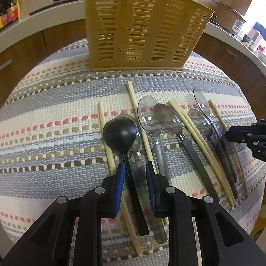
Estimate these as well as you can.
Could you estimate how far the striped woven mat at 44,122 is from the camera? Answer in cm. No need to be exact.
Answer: 14
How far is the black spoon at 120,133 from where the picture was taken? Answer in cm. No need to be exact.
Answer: 13
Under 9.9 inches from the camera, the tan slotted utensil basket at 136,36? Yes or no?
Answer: yes
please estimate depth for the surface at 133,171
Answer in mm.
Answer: 134
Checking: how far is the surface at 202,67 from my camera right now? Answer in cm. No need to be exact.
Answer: 24
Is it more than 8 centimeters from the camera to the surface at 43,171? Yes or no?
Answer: yes
